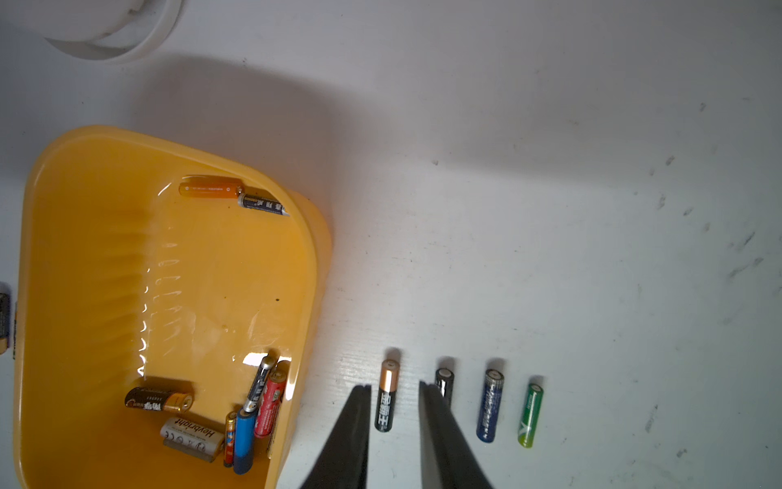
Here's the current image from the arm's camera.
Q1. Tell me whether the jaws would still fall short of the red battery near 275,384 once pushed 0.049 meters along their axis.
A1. Yes

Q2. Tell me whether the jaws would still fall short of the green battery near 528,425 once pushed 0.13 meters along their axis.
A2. No

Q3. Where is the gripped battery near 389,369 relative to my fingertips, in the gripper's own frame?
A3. Left by 0.002 meters, down by 0.078 meters, forward by 0.078 meters

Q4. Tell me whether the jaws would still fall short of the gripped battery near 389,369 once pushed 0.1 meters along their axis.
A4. No

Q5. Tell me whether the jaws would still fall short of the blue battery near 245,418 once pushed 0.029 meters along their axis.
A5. Yes

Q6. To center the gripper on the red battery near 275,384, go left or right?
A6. Left

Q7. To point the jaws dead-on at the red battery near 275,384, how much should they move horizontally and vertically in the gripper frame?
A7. Left by 0.088 meters, down by 0.094 meters

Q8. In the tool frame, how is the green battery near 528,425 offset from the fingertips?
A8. Right by 0.100 meters, down by 0.113 meters, forward by 0.062 meters

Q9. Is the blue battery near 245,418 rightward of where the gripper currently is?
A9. No

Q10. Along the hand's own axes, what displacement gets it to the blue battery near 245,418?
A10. Left by 0.112 meters, down by 0.119 meters, forward by 0.069 meters

